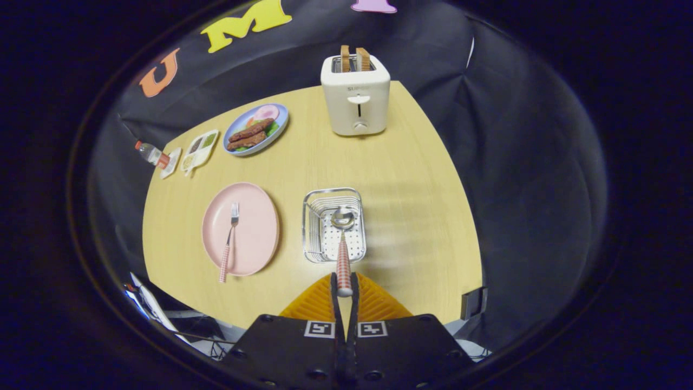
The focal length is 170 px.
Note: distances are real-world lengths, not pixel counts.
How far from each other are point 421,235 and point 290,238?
0.772ft

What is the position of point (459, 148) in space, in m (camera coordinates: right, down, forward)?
(0.575, -0.307, 0.757)

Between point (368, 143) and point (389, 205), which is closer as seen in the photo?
point (389, 205)

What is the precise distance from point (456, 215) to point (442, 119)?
79.9 centimetres

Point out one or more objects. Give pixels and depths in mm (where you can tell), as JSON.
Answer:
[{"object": "white toaster", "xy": [355, 99], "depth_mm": 257}, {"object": "small divided tray", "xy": [198, 149]}, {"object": "wire cutlery holder", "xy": [314, 239]}, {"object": "fork", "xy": [229, 241], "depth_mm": 290}, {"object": "spoon", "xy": [342, 254]}, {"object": "pink plate", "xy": [257, 233], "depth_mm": 296}]

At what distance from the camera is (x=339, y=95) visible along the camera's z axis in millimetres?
253

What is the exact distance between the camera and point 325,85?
23.3cm

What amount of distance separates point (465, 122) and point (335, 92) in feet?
2.42

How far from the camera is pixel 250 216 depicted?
0.31m

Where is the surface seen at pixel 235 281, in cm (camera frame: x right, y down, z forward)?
(-23.7, 19.3, 25.7)

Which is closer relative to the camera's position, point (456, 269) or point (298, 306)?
point (298, 306)

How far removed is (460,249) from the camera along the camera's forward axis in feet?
0.87

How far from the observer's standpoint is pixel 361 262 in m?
0.27

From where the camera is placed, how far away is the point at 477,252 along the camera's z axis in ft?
0.84

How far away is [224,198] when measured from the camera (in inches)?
12.60

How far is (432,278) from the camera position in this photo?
24.7cm

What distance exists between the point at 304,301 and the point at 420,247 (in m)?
0.24

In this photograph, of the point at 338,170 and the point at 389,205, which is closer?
the point at 389,205
